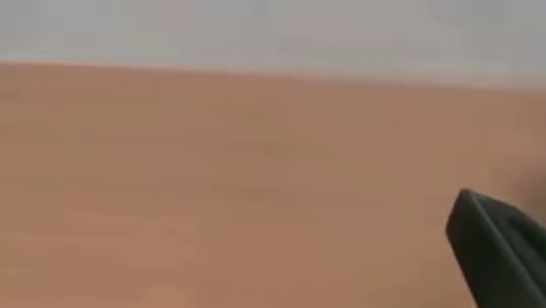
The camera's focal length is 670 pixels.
- the depth at the spot at pixel <180, 54>? Answer in metres.
= 0.950
- the depth at the spot at pixel <182, 37>? Answer in metres.
= 0.939
- the depth at the spot at pixel <106, 204>? Answer in metres.
= 0.587
- the depth at the spot at pixel <341, 266>? Answer in metres.
= 0.528
- the depth at the spot at pixel <534, 96>? Answer in metres.
= 0.846
- the depth at the spot at pixel <66, 280>? Answer in metres.
= 0.490
